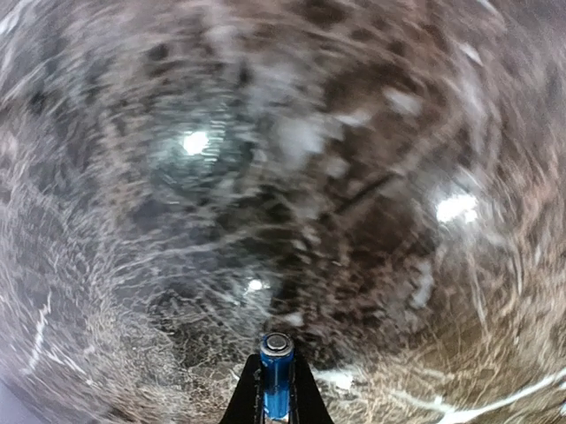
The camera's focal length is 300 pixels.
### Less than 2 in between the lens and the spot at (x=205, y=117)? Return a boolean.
false

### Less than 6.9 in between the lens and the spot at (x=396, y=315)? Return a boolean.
true

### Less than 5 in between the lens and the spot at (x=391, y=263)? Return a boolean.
true

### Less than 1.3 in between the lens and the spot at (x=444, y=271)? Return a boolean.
false

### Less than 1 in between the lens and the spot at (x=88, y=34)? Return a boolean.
false

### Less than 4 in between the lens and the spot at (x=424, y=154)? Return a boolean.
true

